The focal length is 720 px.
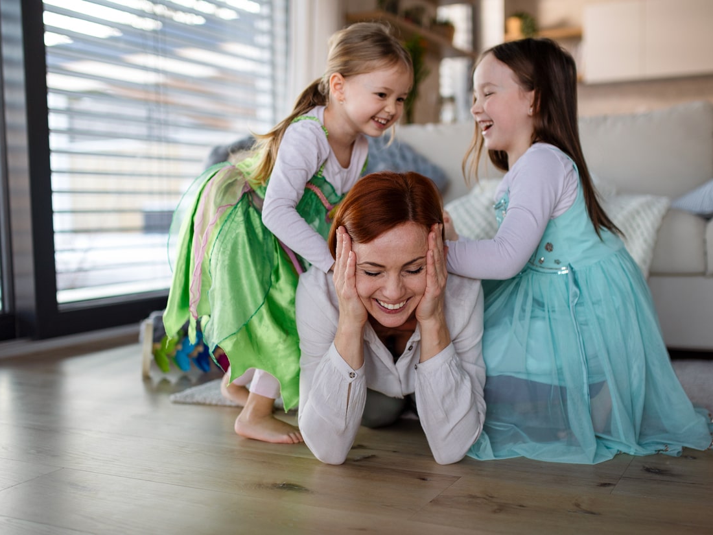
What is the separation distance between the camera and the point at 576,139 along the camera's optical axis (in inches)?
60.8

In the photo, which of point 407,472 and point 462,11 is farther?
point 462,11

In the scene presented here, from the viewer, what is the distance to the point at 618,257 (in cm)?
152

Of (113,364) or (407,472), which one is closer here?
(407,472)

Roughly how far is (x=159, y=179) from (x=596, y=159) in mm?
1888

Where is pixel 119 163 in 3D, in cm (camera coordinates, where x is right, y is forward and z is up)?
(-99, 303, 43)

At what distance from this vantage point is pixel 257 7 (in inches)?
150

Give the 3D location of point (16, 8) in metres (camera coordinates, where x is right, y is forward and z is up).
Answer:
(-1.16, 2.48, 0.88)

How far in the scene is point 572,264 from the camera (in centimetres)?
149

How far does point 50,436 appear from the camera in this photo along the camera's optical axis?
157 centimetres

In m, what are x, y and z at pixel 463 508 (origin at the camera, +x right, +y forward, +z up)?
(0.17, 1.12, -0.38)

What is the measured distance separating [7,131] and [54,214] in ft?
1.13

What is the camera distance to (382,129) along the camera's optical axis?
1.65 meters

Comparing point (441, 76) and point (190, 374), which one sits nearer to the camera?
point (190, 374)

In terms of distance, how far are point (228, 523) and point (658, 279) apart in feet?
6.02

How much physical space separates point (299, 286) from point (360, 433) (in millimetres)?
367

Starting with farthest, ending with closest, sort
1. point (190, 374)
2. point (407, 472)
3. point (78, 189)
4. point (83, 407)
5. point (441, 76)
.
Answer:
point (441, 76) > point (78, 189) > point (190, 374) > point (83, 407) > point (407, 472)

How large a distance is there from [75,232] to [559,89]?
6.64 feet

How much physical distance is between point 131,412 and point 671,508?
1239 mm

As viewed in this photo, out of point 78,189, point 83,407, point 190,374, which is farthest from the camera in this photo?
point 78,189

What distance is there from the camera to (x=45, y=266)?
2595mm

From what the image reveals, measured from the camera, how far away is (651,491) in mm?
1191

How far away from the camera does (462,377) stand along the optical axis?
1.34 meters
